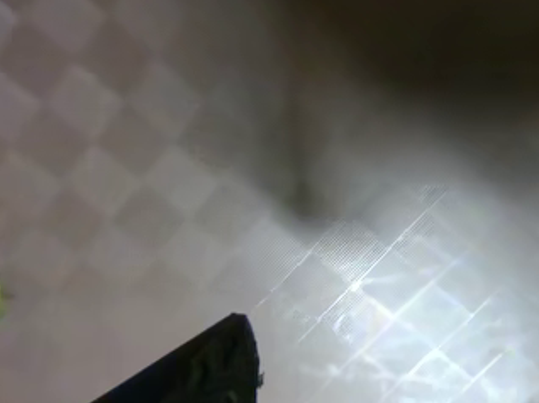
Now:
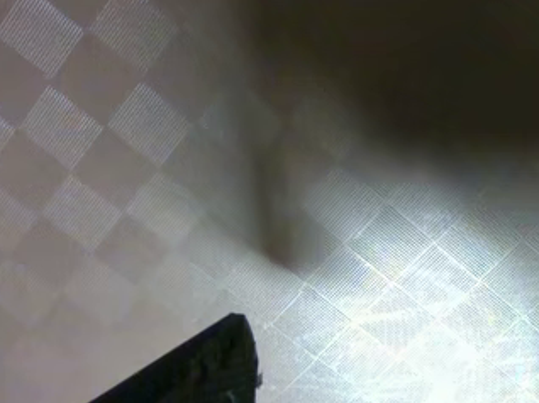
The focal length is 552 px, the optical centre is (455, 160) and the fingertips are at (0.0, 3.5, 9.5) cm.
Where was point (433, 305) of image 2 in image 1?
[428, 269]
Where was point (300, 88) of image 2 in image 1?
[308, 65]
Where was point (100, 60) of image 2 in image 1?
[121, 39]
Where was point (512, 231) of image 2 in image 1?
[501, 199]
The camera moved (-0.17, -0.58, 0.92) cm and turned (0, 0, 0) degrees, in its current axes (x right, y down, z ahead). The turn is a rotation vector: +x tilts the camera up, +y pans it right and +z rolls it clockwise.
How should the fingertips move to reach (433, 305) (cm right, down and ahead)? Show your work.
Match in image 1: (428, 269)
Lens distortion: small
With the camera's turn undone = (428, 269) rotated by (0, 0, 0) degrees = (428, 269)
Shift in y = 269 - 305 = -36 px
Pixels from centre = 269 - 160 = 109 px
Depth = (focal length · move down - pixels from centre · move ahead) / shift = (552 · (-0.58) - 109 · 0.92) / (-36) = (-320.16 - 100.28) / (-36) = -420.44 / (-36) = 11.7 cm
Right of the camera = (x - centre x) · depth / focal length = (433 - 455) · 11.7 / 552 = -0.5 cm
Down from the camera = (y - centre y) · depth / focal length = (305 - 160) · 11.7 / 552 = 3.1 cm
From the fingertips = (right, down, depth) - fingertips = (-0.5, 3.1, 11.7) - (0.0, 3.5, 9.5) = (-0.5, -0.4, 2.2) cm
If I closed now, would that point be between the fingertips? no
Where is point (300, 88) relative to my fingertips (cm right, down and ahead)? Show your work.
Match in image 1: (308, 65)
Lens distortion: small
With the camera's turn undone = (308, 65) rotated by (0, 0, 0) degrees = (308, 65)
Shift in y = 65 - 88 = -23 px
Pixels from centre = 65 - 160 = -95 px
Depth = (focal length · move down - pixels from centre · move ahead) / shift = (552 · (-0.58) - (-95) · 0.92) / (-23) = (-320.16 - (-87.4)) / (-23) = -232.76 / (-23) = 10.1 cm
Right of the camera = (x - centre x) · depth / focal length = (300 - 455) · 10.1 / 552 = -2.8 cm
Down from the camera = (y - centre y) · depth / focal length = (88 - 160) · 10.1 / 552 = -1.3 cm
From the fingertips = (right, down, depth) - fingertips = (-2.8, -1.3, 10.1) - (0.0, 3.5, 9.5) = (-2.8, -4.8, 0.6) cm
If I closed now, would that point be between the fingertips? no
